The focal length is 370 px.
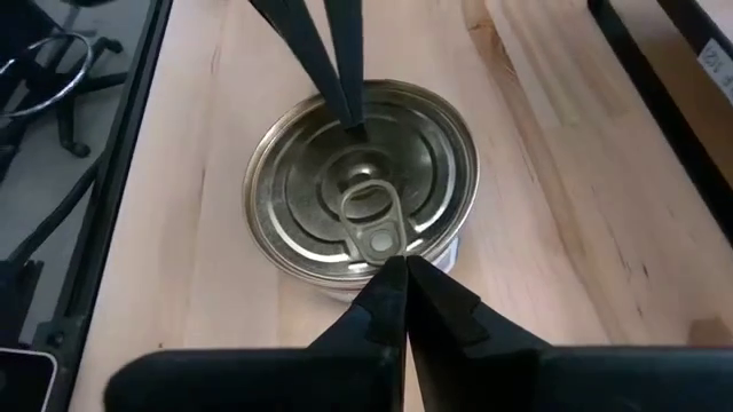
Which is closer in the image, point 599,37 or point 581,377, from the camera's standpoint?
point 581,377

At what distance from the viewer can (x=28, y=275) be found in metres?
0.164

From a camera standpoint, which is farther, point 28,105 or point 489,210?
point 28,105

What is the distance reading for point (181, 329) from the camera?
0.164 metres

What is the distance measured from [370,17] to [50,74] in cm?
205.1

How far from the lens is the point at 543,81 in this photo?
0.626 feet

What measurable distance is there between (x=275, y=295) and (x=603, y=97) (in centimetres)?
18.1

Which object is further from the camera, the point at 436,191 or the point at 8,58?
the point at 8,58

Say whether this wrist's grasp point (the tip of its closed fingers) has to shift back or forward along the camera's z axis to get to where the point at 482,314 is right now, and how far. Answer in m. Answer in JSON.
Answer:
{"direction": "back", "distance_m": 0.041}

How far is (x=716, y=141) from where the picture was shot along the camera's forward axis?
6.18 inches

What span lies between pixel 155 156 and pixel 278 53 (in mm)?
102

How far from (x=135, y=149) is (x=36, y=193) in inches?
67.08

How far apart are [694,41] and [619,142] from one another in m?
0.044

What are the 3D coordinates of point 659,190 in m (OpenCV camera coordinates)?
(0.118, -0.007, 0.152)

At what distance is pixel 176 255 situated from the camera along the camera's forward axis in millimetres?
183

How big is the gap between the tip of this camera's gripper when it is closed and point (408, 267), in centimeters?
1.5

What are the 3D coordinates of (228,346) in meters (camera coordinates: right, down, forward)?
(-0.061, 0.058, 0.156)

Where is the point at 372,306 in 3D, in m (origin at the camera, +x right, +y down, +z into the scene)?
(0.000, 0.019, 0.072)

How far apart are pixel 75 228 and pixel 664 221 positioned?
281mm

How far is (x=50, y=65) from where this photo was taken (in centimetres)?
166.0

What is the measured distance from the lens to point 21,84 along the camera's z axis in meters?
1.684

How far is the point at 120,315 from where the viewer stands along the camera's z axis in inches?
6.81

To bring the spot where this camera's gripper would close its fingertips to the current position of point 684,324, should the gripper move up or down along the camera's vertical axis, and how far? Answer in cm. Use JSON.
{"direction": "down", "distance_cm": 2.2}

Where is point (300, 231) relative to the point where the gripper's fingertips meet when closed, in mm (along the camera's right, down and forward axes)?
(-36, -10, 20)

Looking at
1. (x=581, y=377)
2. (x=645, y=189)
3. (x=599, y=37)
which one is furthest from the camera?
(x=599, y=37)

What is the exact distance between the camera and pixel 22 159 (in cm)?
156.0

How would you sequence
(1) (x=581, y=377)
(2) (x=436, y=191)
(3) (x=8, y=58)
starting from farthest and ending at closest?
(3) (x=8, y=58)
(2) (x=436, y=191)
(1) (x=581, y=377)
